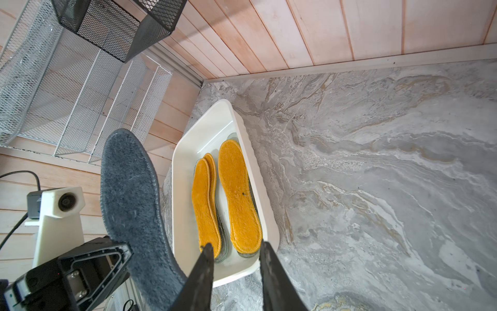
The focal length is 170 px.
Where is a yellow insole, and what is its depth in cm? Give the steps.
Position in the image: (246, 230)
Endpoints: (228, 139), (249, 253)
Apparent size = sqrt((249 - 228)**2 + (253 - 139)**2) = 116 px
Physical size ~ 23.2 cm
Distance = focal length * physical size / apparent size = 170 * 23.2 / 116 = 34.0 cm
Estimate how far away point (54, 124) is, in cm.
48.4
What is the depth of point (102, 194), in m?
0.19
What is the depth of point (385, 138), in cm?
24.7
